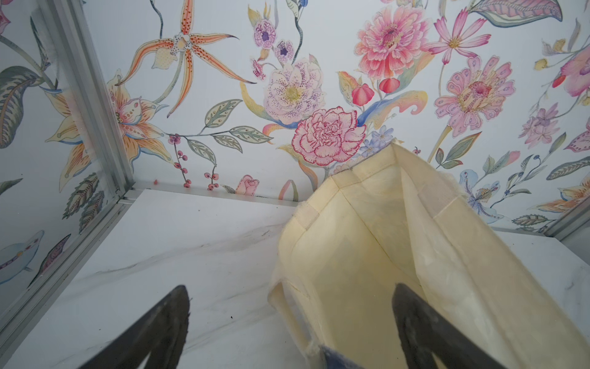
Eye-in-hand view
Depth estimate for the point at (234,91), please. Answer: 37.9 cm
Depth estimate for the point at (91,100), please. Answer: 35.2 cm
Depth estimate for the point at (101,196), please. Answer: 41.7 cm
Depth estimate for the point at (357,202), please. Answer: 35.1 cm
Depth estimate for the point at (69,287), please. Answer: 28.3 cm
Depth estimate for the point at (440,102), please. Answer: 41.6 cm
